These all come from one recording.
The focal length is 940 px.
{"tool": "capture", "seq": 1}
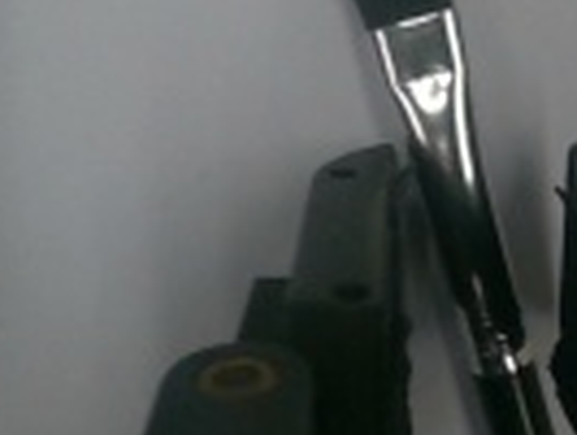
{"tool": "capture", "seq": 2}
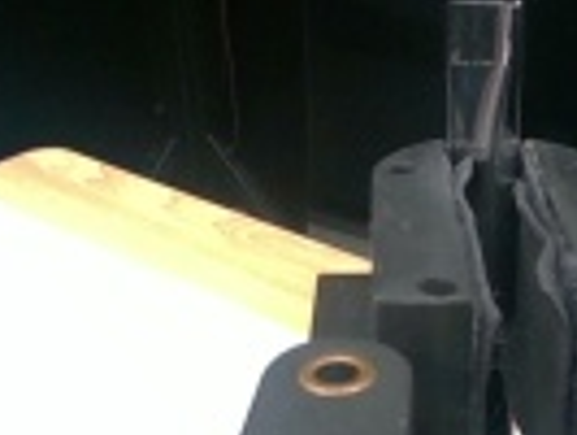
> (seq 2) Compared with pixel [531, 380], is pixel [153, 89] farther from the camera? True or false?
true
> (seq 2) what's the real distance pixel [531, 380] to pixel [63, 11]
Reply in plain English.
A straight line from pixel [531, 380] to pixel [63, 11] would be 141.8cm long.
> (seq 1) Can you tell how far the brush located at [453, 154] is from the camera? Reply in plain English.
The brush located at [453, 154] is at a depth of 9.4cm.
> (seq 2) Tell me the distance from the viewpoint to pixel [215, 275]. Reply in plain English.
The picture puts pixel [215, 275] at a depth of 52.8cm.
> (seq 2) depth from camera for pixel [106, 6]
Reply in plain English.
From where the picture was taken, pixel [106, 6] is about 148.0cm away.
